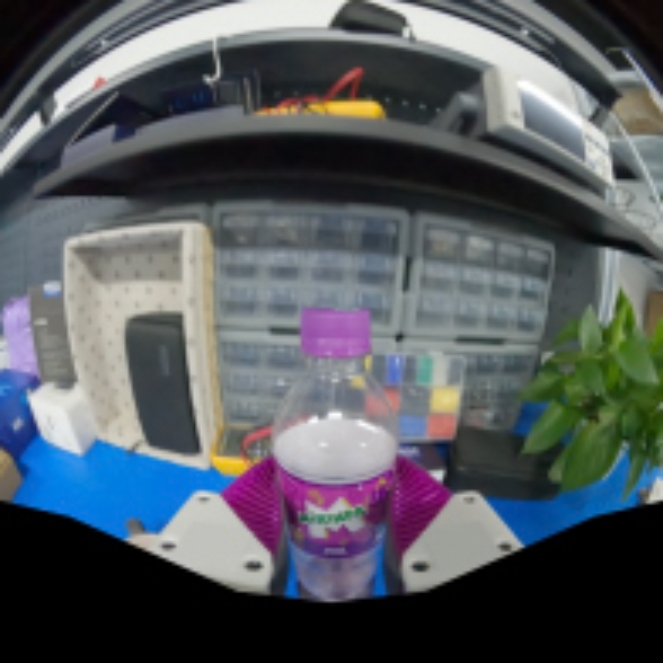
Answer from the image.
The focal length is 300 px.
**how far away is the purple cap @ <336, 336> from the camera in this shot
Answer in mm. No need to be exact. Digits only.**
110

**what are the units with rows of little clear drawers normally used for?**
They're for storing and sorting small parts.

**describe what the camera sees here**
A gripper with purple ribbed fingers is around a clear plastic bottle at a blue-topped workbench, with storage drawers and a shelf behind it.

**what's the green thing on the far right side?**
a leafy plant

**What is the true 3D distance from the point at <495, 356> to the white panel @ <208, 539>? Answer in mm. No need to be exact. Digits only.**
495

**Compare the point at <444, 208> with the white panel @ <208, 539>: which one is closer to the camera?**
white panel @ <208, 539>

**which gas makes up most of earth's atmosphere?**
nitrogen

